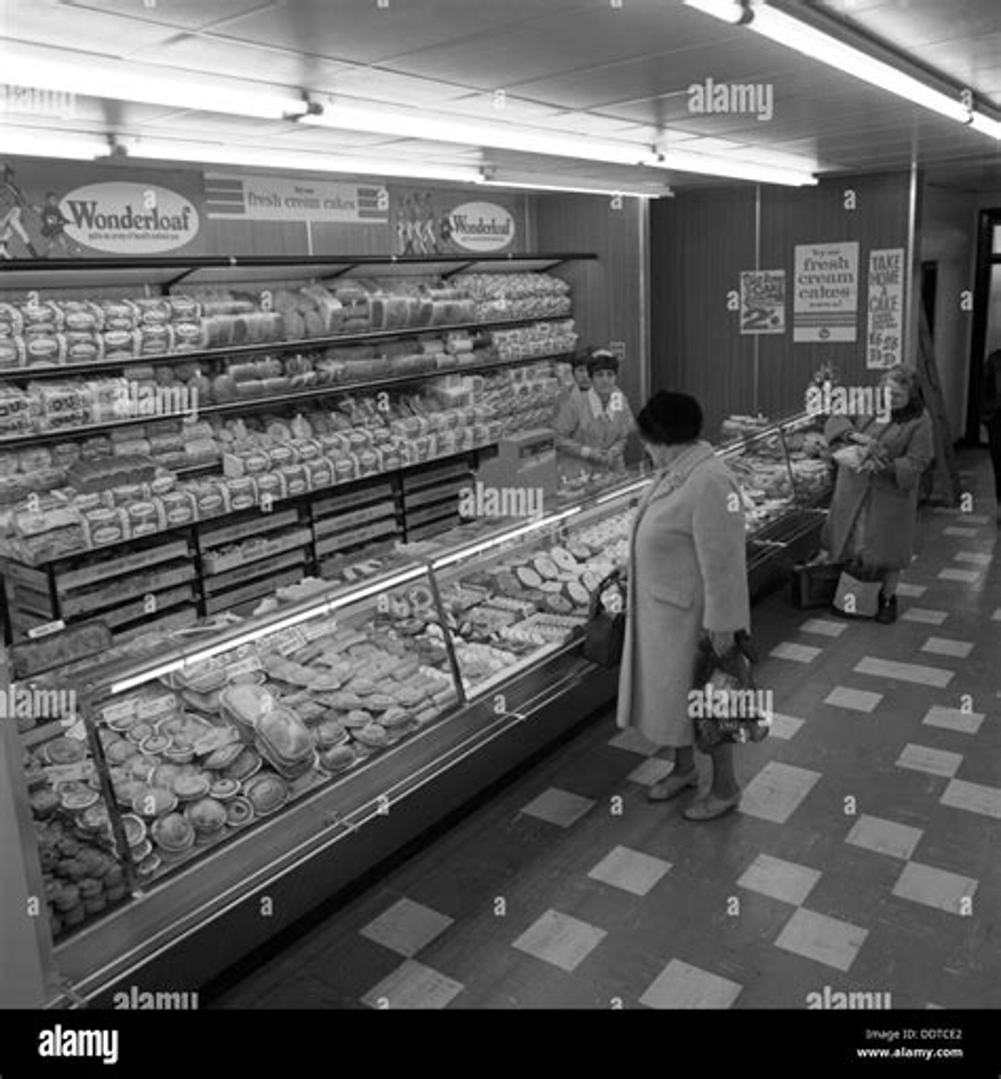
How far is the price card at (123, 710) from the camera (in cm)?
334.3
